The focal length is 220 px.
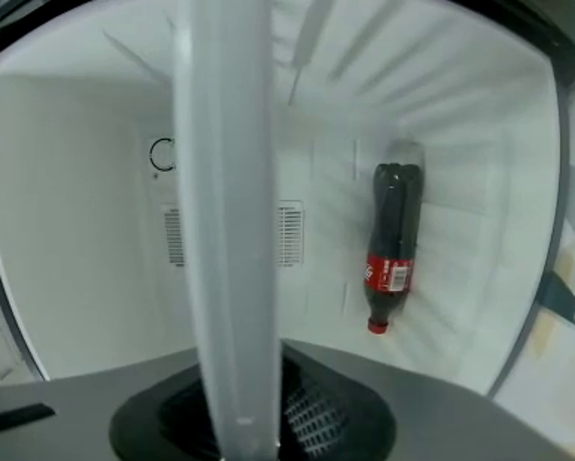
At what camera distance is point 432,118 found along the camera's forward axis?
22.1 centimetres

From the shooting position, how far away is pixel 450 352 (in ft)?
0.679

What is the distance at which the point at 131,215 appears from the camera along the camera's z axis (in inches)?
10.13

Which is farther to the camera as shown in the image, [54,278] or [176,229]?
[176,229]

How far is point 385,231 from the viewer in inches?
11.00

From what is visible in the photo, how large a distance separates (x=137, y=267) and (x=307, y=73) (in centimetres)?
30.8

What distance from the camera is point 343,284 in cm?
33.7

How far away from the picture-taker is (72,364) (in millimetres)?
141

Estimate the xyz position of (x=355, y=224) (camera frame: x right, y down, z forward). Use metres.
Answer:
(0.096, -0.008, 0.316)

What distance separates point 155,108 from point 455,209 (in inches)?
13.68

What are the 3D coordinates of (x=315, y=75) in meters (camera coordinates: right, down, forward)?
(0.027, -0.136, 0.178)

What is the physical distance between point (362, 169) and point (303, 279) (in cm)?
17.9

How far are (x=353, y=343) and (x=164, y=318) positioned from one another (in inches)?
12.47

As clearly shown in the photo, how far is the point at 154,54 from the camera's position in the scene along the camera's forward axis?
11.7 centimetres

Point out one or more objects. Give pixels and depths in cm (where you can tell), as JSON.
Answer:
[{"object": "cola bottle", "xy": [392, 239], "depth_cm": 27.5}, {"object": "shelf", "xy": [222, 149]}, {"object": "open fridge", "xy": [73, 194], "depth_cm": 15.9}]

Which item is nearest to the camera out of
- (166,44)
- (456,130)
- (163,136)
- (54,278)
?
(166,44)

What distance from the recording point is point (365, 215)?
1.027ft

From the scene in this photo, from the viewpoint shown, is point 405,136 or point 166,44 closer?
point 166,44
